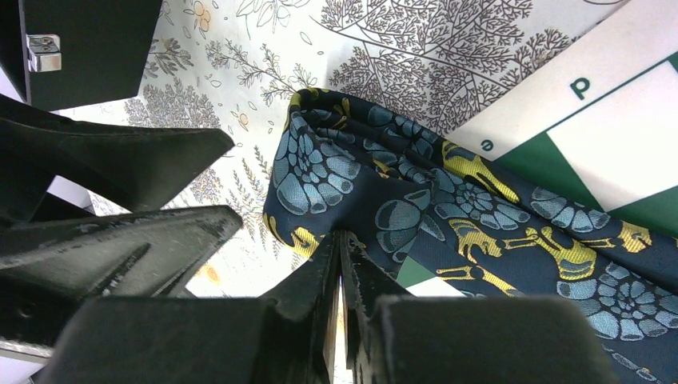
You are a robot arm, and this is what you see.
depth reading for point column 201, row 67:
23.6 centimeters
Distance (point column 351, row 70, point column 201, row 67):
12.5 centimeters
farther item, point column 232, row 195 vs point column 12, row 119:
Point column 232, row 195
